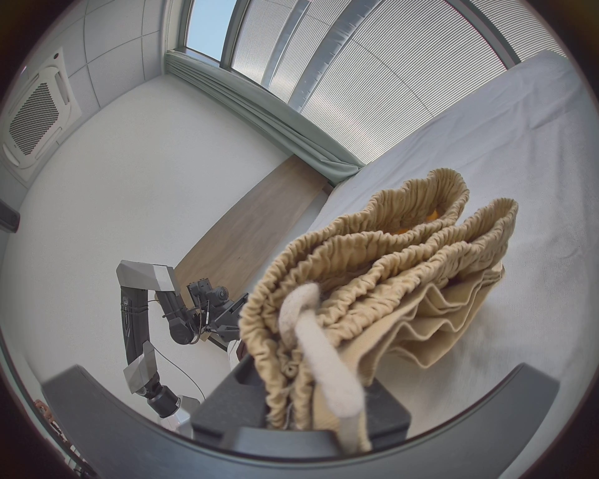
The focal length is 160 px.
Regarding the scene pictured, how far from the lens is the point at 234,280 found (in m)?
0.895

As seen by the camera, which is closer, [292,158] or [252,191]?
[252,191]

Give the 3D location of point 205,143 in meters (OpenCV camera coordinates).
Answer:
(-0.743, -0.767, 1.060)

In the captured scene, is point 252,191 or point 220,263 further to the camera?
point 252,191

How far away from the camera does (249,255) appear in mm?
969

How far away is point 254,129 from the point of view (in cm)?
127.5

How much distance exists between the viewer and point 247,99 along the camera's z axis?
1044 mm

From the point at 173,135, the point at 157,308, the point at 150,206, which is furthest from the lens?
the point at 173,135

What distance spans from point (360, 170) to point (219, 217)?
41.00 inches

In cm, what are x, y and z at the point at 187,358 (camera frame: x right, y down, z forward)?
(-64.7, 68.6, 69.6)

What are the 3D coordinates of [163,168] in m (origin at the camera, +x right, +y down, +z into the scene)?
(-0.969, -0.512, 0.889)

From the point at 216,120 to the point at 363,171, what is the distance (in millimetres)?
1327

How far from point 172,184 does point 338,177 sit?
4.002 feet

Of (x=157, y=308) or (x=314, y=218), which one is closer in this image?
(x=157, y=308)

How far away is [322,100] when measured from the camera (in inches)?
36.65

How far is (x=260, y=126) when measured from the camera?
3.791 feet

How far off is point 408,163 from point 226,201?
105.3 centimetres

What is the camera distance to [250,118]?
1142mm

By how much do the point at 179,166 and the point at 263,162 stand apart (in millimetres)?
643

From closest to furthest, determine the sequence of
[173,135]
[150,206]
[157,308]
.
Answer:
[157,308]
[150,206]
[173,135]

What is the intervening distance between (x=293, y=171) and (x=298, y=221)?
437mm

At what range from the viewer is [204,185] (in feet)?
3.257

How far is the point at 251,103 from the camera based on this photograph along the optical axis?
3.456 ft
